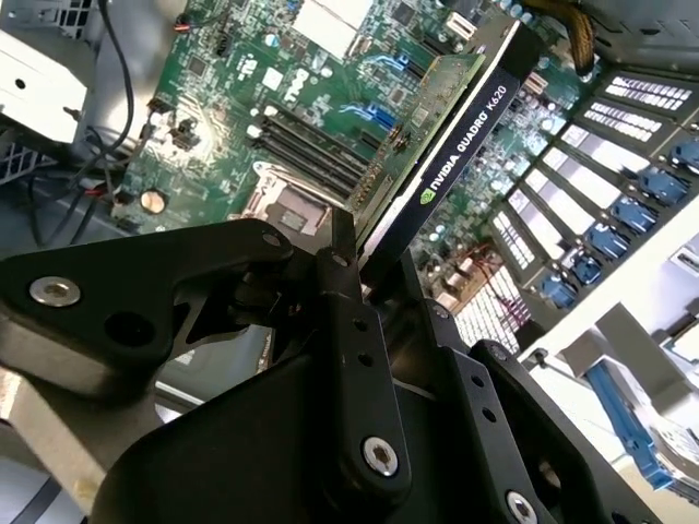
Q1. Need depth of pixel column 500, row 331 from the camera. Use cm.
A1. around 31.3cm

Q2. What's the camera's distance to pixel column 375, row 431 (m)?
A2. around 0.066m

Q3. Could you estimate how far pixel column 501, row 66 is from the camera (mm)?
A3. around 112mm

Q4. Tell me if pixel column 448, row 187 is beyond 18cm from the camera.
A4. no

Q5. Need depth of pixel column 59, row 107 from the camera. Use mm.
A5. around 265mm

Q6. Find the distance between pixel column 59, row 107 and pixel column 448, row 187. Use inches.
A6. around 10.3in

